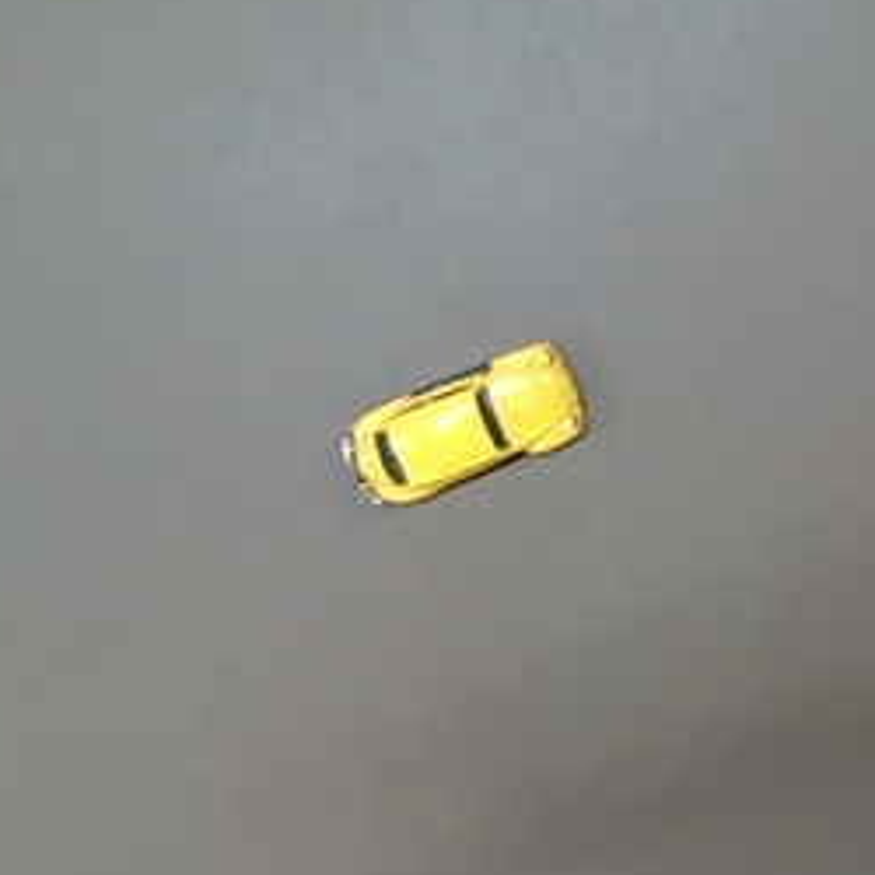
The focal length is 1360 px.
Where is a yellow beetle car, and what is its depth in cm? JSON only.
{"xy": [509, 411], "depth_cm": 60.5}
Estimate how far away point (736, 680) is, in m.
0.66
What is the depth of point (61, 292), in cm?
62.6
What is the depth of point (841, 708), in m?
0.66
